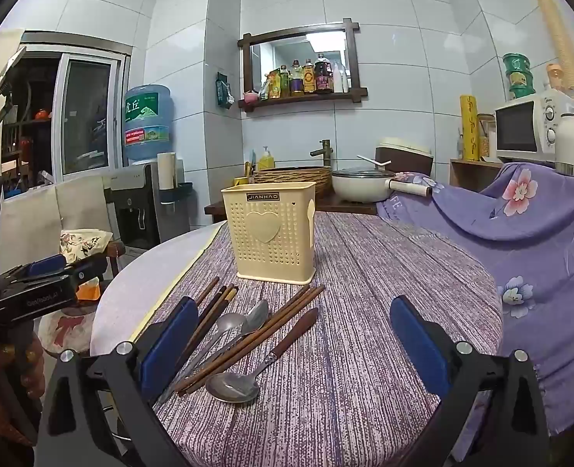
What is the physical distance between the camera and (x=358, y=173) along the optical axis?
91.6 centimetres

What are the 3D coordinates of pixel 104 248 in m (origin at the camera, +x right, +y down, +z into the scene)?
(-0.555, 0.047, 0.566)

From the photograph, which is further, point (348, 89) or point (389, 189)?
point (348, 89)

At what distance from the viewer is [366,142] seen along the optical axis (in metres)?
1.230

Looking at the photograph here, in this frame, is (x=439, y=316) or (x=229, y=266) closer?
(x=439, y=316)

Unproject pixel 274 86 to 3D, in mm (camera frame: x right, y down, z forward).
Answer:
(-77, -847, 1191)

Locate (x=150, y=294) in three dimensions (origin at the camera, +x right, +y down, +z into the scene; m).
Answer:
(-0.237, 0.107, 0.356)

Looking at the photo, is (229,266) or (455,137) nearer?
(229,266)

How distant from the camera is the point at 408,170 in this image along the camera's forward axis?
0.992 m

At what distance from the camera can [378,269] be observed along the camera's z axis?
0.401 m

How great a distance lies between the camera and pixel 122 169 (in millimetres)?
941

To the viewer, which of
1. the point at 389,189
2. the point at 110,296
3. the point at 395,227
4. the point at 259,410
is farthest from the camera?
the point at 389,189

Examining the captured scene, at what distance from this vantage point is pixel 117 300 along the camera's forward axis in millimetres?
331

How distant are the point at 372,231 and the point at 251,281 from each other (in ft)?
1.175

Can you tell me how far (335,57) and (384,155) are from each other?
0.704m

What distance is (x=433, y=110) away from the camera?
104.5 centimetres

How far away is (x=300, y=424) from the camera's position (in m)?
0.147

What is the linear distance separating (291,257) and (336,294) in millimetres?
91

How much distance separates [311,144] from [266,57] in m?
0.681

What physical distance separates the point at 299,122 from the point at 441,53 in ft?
3.412

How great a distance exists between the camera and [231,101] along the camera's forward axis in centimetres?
113.3

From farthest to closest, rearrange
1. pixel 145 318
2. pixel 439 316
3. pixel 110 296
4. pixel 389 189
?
pixel 389 189 → pixel 110 296 → pixel 145 318 → pixel 439 316

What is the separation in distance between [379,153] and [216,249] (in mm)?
911
